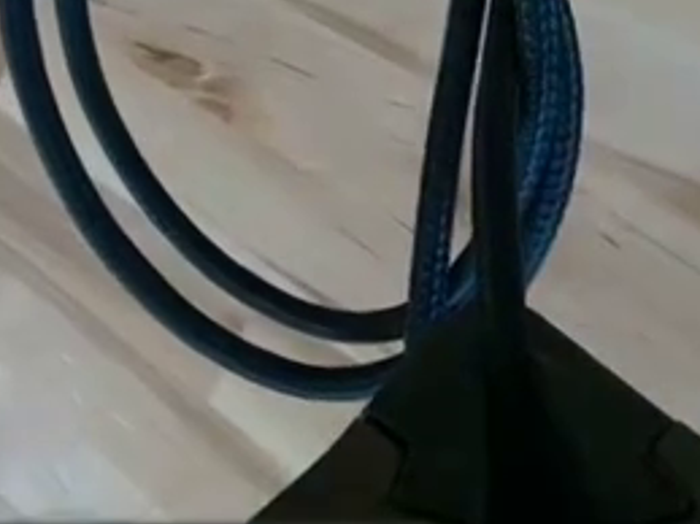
At what distance from the camera does the spot at pixel 482,352 appear? A rough figure will do. Spell it out.
four inches

Order the spot at pixel 587,430 and the spot at pixel 352,233 by distance to the camera: which is closest?
the spot at pixel 587,430

Compute the depth of the spot at pixel 658,371 in camera coordinates. A rough figure will do. Spell it out.
nine inches

If I drew a straight line from the spot at pixel 587,430 to the spot at pixel 658,371, how long would it be? A rough figure will do. Spell it out.
seven inches

Compute the depth of the spot at pixel 128,106 in camera coordinates. A rough figure will do. Spell it out.
thirteen inches

